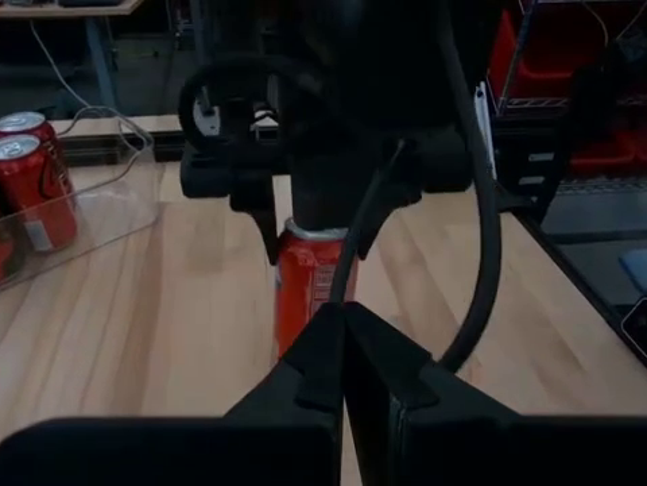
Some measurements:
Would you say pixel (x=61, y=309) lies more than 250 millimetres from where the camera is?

Yep

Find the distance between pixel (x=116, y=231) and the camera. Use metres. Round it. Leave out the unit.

0.52

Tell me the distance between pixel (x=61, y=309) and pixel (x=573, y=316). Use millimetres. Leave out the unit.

525

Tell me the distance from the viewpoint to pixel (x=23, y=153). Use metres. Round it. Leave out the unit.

0.43

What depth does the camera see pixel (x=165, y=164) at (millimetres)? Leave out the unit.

676

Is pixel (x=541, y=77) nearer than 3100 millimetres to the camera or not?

Yep

